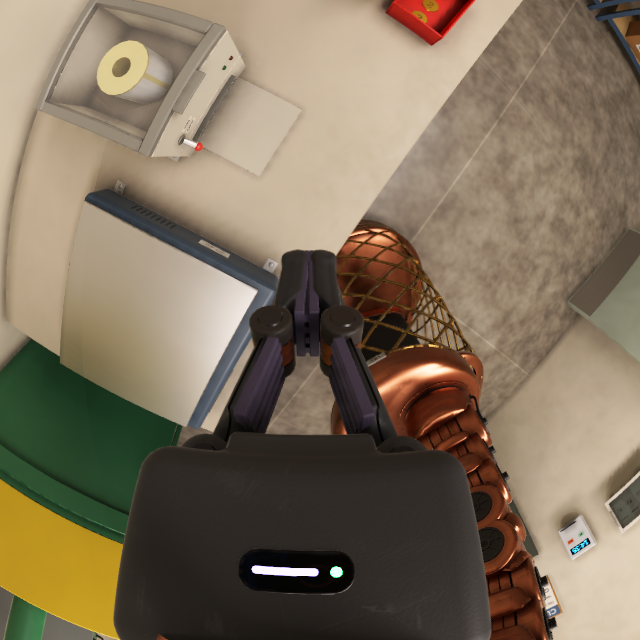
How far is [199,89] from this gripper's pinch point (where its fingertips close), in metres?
0.299

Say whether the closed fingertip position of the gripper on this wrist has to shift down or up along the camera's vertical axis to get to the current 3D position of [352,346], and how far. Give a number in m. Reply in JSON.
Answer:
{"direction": "down", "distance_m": 0.022}

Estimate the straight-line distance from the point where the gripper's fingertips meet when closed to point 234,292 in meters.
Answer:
0.302

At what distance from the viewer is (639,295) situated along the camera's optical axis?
117.4cm

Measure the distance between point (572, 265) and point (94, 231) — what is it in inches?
93.62

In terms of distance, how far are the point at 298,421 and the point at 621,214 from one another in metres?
2.859

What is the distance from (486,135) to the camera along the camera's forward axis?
3.752ft

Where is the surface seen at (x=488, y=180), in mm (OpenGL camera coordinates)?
(853, 706, -1261)

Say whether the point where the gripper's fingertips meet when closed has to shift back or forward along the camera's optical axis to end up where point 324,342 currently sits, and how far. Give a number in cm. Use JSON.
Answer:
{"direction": "back", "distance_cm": 3.1}

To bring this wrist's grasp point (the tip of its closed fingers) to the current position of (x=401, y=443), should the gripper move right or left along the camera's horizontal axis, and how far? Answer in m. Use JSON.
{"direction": "right", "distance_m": 0.025}

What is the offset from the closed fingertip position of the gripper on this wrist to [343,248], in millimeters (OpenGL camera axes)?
(99, 273, -1058)

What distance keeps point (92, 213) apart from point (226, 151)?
21.6cm

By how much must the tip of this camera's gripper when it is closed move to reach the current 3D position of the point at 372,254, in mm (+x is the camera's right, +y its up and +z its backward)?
(221, 255, -1080)

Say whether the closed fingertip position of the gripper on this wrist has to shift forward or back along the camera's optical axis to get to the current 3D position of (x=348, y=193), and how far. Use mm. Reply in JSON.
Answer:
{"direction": "forward", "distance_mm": 298}

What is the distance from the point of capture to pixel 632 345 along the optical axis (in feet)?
3.635

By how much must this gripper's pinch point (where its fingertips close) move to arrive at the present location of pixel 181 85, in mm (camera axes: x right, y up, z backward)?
(-132, 218, -80)

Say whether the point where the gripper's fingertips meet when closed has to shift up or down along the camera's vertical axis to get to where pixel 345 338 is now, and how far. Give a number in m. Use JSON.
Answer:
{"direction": "down", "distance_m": 0.020}

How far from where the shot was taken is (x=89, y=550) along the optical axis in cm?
35.6

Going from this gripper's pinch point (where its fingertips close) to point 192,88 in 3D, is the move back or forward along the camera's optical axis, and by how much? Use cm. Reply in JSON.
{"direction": "forward", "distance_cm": 8.6}

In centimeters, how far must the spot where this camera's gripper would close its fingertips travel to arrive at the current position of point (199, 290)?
32.0
